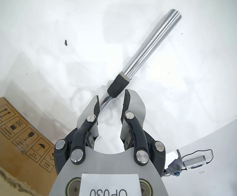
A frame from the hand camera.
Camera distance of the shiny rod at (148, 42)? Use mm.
110
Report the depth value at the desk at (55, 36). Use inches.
4.9
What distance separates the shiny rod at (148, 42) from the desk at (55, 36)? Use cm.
13.2
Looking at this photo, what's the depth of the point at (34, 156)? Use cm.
17.7
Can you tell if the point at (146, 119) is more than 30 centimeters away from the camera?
No.
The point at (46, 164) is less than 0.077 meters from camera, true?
No.
